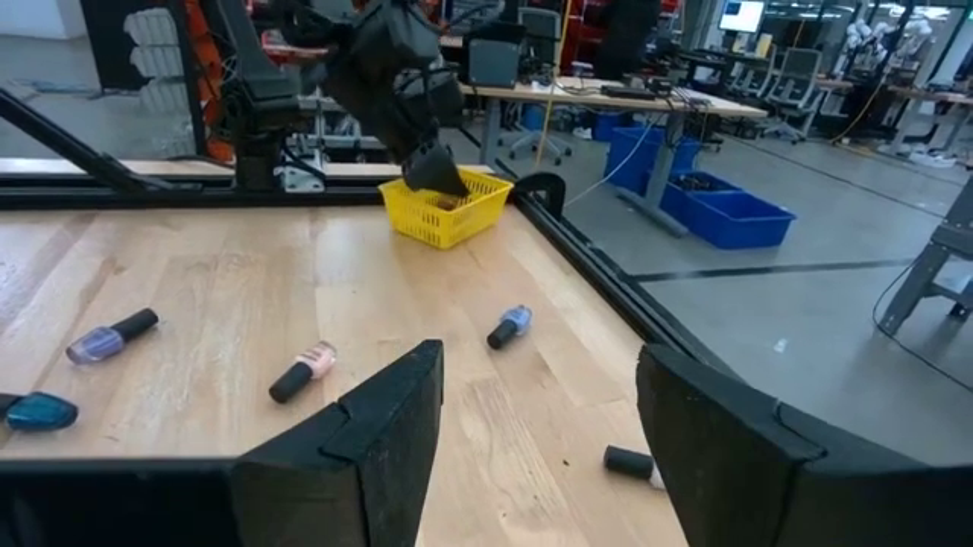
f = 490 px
Prompt: Lateral offset direction of the black cap located at 140,321 relative to the TCP: left or right?
Response: Left, no doubt.

Prompt: How big is the sideways gap from the hand to the purple bottle located at 102,342, and which way (inches)?
Response: 11.8 inches left to line up with the purple bottle located at 102,342.

Prompt: Please estimate how far the black cap located at 140,321 lies ahead of the gripper tips along its pointing axis. Measure in inches.
Response: It's 10.2 inches.

